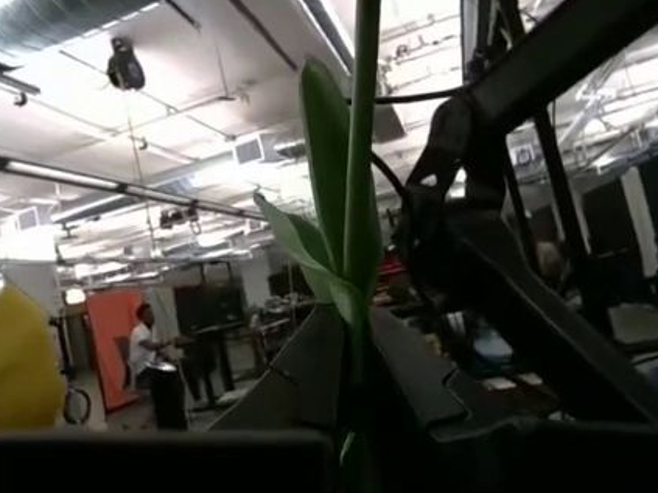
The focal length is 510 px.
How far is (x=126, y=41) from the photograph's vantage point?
10.977ft

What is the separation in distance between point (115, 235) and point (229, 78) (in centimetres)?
216.0

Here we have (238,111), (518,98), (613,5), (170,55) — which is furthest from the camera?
(238,111)

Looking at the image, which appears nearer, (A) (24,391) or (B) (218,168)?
(A) (24,391)

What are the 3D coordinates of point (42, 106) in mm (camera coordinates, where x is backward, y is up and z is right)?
(-3619, 1040, -2127)

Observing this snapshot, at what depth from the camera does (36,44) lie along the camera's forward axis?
2.424m

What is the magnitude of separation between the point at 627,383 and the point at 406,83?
4.623 meters

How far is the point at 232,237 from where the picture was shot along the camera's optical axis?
559.7 cm

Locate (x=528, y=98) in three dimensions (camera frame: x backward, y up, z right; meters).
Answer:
(-0.326, 0.094, 0.127)

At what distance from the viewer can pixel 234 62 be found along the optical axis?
3959mm

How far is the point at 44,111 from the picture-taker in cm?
366.8

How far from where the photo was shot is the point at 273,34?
3.776 meters

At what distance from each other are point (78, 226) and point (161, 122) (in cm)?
155.0

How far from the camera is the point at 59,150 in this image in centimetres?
429.0

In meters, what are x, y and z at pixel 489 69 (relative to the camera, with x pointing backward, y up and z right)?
(-0.342, 0.119, 0.107)

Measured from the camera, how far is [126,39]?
332.9 cm

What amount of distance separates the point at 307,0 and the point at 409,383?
3.363 metres

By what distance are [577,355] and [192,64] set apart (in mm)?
3989

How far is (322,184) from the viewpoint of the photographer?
0.111 m

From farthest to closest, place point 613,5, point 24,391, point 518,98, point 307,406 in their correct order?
point 518,98, point 613,5, point 24,391, point 307,406

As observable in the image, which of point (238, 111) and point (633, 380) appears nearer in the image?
point (633, 380)

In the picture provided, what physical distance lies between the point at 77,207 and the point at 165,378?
3.425 meters

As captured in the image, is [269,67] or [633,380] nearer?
[633,380]
